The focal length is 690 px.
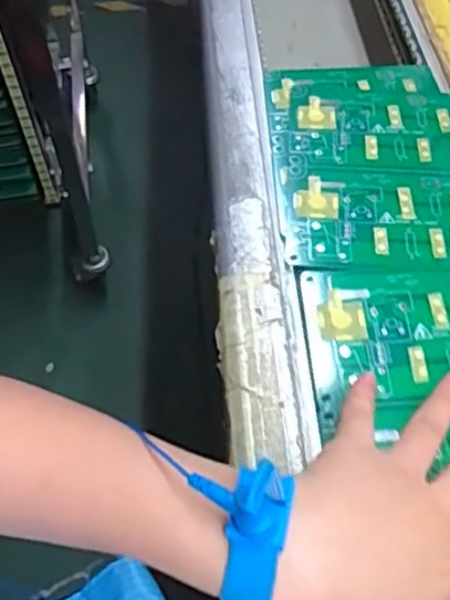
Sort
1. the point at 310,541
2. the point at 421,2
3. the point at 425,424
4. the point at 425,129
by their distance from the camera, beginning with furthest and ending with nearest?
the point at 421,2 → the point at 425,129 → the point at 425,424 → the point at 310,541

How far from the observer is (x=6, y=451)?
13.22 inches

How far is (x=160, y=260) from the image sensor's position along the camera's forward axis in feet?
5.236

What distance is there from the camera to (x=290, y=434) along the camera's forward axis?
1.263 feet

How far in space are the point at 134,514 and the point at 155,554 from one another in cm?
1.9

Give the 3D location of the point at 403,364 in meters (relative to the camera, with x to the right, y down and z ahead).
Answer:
(0.101, 0.033, 0.407)

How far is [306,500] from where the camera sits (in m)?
0.310

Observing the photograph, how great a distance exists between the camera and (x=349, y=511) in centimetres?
31.4

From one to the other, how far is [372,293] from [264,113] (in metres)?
0.174

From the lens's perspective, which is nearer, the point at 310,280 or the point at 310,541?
the point at 310,541

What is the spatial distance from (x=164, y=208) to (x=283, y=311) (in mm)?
1237

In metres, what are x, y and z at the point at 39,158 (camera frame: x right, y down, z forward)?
(-0.292, -0.225, 1.054)

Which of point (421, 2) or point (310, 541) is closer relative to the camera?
point (310, 541)

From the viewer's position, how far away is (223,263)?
44.1cm

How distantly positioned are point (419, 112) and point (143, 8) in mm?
1543

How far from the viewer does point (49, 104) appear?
1.417 m

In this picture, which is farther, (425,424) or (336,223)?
(336,223)

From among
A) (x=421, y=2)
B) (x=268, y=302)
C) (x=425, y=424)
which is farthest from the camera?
(x=421, y=2)

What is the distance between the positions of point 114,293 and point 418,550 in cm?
127.6

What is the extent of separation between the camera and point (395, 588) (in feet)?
1.010

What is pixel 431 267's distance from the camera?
435mm

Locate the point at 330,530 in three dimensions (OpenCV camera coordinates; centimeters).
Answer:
(4.2, 9.0, 30.3)

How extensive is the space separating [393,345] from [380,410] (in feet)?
0.131
